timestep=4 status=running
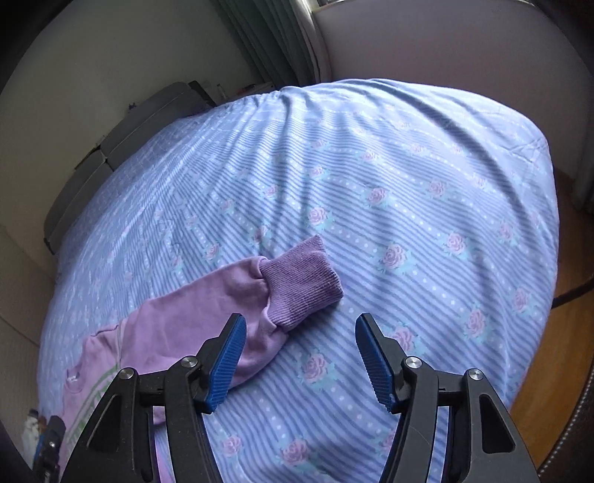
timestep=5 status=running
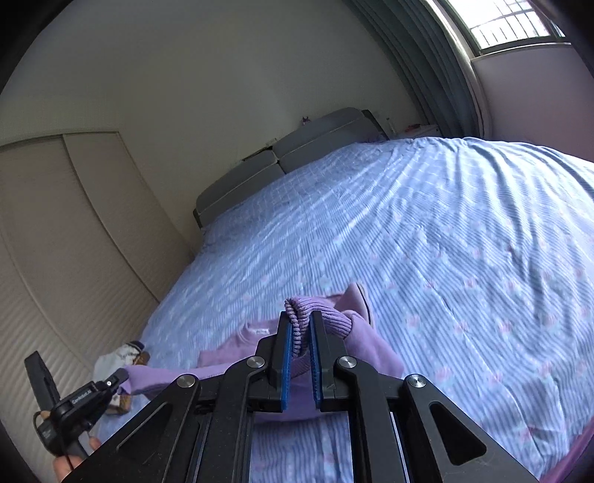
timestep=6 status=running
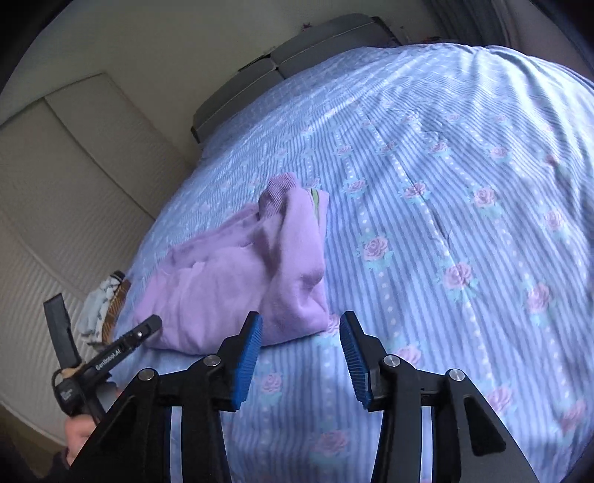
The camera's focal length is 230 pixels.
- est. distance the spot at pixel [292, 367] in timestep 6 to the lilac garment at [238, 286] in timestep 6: 0.091 metres.
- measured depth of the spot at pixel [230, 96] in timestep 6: 1.477 metres.
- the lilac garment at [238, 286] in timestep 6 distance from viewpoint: 0.208 metres.
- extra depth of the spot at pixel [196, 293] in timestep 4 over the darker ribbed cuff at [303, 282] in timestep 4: 0.056 metres.
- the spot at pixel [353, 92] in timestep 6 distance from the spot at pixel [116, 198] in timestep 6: 1.787 metres.
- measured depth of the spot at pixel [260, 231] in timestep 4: 0.243 metres.
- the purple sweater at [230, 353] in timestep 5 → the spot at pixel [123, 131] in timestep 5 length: 2.923 metres.
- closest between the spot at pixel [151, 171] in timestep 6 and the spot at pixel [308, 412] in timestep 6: The spot at pixel [308, 412] in timestep 6.
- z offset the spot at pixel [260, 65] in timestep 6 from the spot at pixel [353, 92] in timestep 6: 0.909 metres.
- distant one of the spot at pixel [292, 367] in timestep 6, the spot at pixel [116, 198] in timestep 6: The spot at pixel [116, 198] in timestep 6.
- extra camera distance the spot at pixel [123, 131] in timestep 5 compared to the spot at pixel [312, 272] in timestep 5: 1.301 metres.
